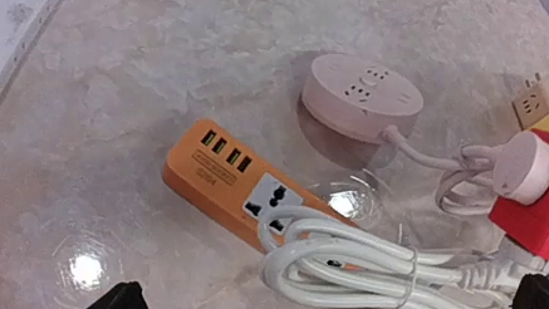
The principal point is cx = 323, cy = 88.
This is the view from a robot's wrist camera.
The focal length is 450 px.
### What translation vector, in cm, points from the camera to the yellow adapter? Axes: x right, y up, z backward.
(25.6, -1.7, -47.8)

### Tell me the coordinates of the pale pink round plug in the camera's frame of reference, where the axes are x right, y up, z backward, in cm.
(9.7, -3.8, -19.7)

